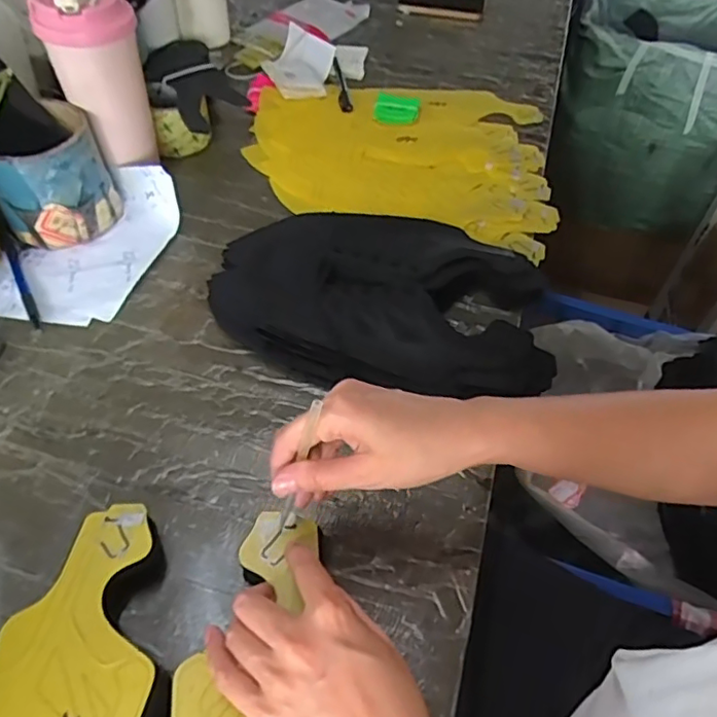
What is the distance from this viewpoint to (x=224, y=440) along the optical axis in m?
0.488

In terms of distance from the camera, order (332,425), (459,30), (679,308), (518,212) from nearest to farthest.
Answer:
(332,425) < (518,212) < (459,30) < (679,308)

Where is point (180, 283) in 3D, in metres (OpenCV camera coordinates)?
(-0.175, -0.073, 0.602)

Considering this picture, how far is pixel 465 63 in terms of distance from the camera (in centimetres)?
91.2

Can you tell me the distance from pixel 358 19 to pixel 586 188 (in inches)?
28.91

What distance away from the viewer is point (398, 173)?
0.723m

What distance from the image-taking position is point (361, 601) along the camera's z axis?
40.9 cm

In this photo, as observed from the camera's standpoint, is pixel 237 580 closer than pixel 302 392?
Yes

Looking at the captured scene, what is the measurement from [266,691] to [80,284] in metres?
0.434

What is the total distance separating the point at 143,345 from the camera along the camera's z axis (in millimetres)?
550

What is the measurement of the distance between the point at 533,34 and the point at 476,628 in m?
0.895

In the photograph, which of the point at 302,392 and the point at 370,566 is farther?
the point at 302,392

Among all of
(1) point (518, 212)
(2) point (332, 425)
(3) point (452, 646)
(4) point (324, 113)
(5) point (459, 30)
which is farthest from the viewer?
(5) point (459, 30)

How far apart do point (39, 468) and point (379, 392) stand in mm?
287

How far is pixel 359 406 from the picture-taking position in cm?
34.4

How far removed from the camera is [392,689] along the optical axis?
30.5cm

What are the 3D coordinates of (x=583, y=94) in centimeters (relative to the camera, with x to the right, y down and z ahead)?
(49.7, -57.9, 130.8)

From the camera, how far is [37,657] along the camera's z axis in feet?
1.165

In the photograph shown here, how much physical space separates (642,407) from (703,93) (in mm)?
1168

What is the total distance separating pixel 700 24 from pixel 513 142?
1096 mm

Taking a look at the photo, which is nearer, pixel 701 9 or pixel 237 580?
pixel 237 580

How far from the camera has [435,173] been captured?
721mm

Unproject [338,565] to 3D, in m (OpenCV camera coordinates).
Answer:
(-0.013, 0.148, 0.424)
